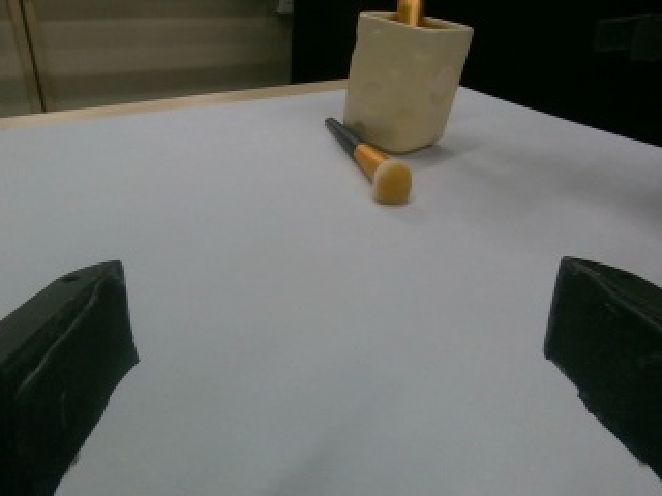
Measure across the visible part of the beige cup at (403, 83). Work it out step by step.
Real size: about 9.3 cm
Endpoints: (351, 74), (453, 92)
Apparent size = sqrt((453 - 351)^2 + (92 - 74)^2) = 104 px
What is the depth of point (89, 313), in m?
0.078
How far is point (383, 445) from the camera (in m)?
0.170
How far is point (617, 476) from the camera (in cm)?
16.9
